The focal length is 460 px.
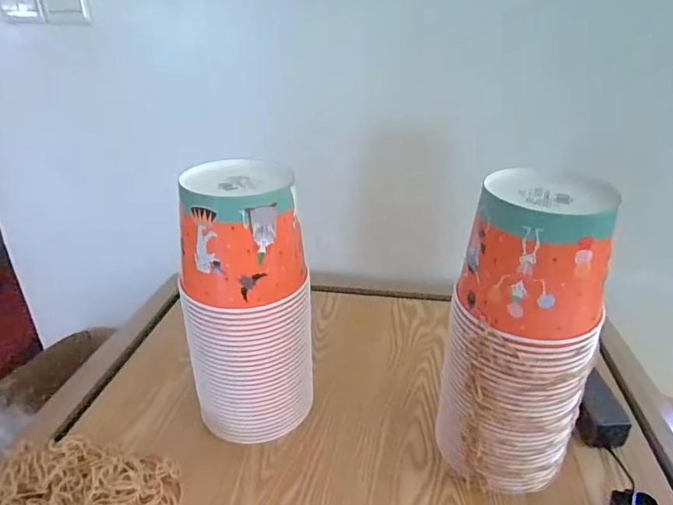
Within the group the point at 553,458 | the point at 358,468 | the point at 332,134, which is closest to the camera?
the point at 553,458

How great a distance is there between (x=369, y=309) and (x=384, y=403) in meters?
0.251

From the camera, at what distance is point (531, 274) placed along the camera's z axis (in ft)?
1.432

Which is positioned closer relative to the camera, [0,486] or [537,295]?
[537,295]

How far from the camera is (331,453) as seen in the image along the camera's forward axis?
633 mm

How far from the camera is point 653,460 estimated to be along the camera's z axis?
0.585 m

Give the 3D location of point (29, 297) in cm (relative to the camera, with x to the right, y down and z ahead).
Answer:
(-78.4, 11.4, 122.2)

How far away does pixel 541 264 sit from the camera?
429 mm

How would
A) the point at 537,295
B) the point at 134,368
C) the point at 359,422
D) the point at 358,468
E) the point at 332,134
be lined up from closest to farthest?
the point at 537,295, the point at 358,468, the point at 359,422, the point at 134,368, the point at 332,134

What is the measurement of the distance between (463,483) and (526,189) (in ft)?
1.210

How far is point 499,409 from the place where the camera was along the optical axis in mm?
509

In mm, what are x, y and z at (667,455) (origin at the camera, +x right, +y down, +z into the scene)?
(458, 280, 623)

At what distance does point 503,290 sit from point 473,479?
10.65 inches

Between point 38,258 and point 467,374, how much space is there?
1.141m

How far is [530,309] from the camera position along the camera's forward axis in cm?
44.8

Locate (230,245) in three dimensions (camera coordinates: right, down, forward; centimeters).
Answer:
(-11.5, -0.8, 51.0)

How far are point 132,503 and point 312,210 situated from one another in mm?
618

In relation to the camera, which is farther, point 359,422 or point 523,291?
point 359,422

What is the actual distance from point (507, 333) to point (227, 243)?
1.018ft

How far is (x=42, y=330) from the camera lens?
124.6 cm

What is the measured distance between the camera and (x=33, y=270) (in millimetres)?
1211

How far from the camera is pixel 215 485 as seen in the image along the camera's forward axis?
1.909 feet
